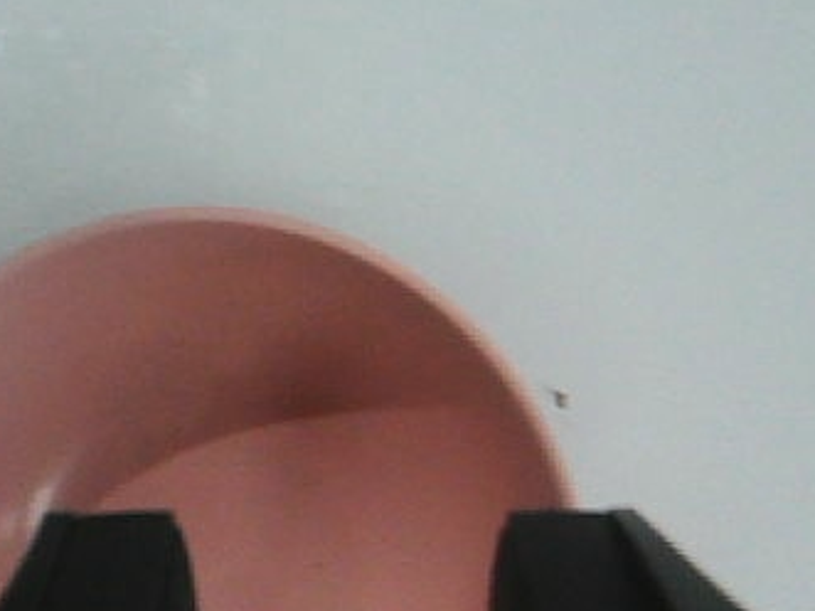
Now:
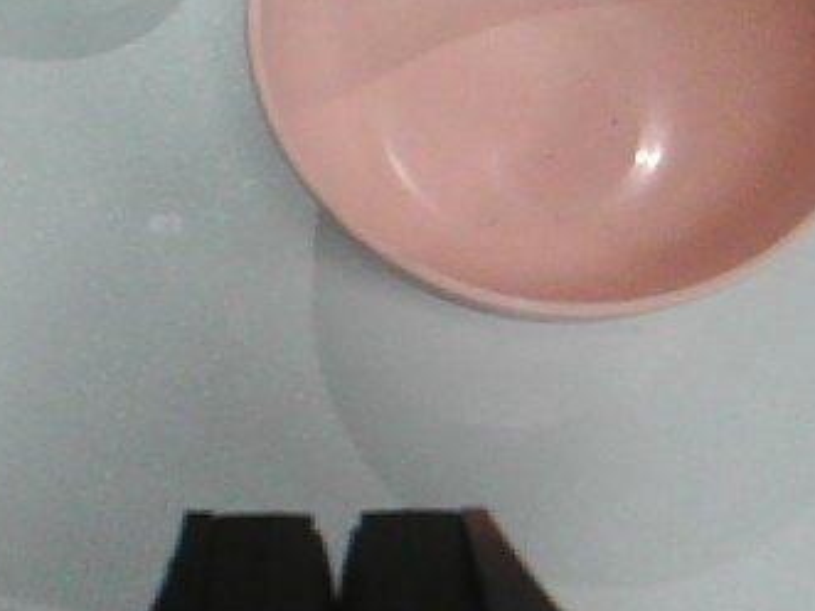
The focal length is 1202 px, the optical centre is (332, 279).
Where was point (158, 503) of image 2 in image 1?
out of view
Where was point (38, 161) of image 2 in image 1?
out of view
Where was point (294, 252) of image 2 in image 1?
out of view
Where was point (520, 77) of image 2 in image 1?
hidden
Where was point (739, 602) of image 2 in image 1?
out of view
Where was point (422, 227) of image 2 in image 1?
out of view
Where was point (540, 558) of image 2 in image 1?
out of view
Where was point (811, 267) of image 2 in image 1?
out of view
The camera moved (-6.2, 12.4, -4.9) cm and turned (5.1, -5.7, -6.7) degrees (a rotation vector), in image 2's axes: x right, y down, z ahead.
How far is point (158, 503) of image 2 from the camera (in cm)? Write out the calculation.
In image 1: out of view, so can't triangulate
Depth ≈ 28.0 cm
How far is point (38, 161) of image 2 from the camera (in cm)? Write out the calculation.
In image 1: out of view, so can't triangulate
Depth ≈ 30.9 cm
